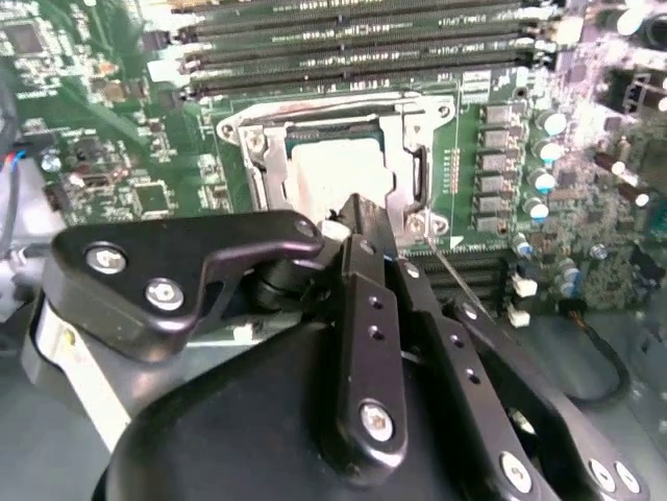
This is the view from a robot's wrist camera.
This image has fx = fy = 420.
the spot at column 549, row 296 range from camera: 22.6 cm
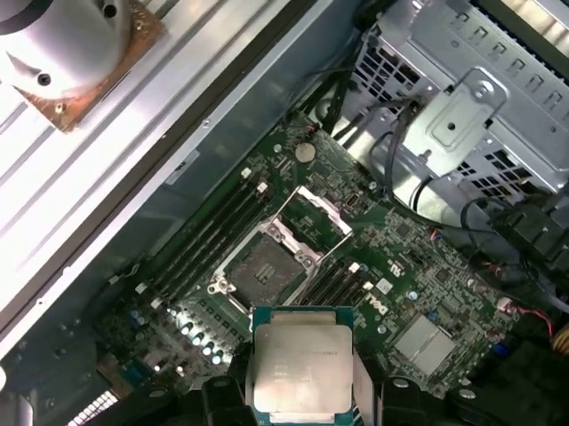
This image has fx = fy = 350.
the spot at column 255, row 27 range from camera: 37.1 cm
